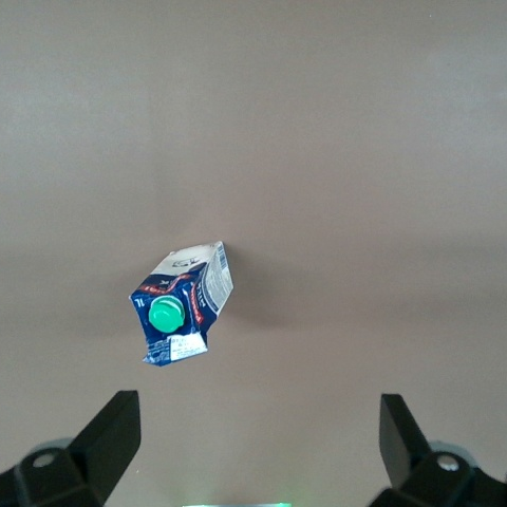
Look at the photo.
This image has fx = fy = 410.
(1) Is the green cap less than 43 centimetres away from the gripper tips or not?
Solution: Yes
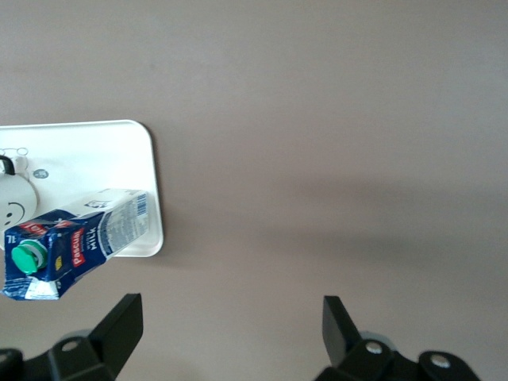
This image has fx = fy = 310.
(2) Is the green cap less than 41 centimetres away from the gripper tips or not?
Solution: Yes
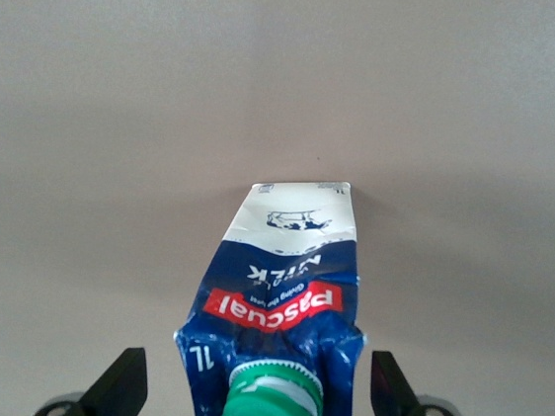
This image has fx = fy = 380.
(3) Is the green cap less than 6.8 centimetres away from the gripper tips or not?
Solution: Yes
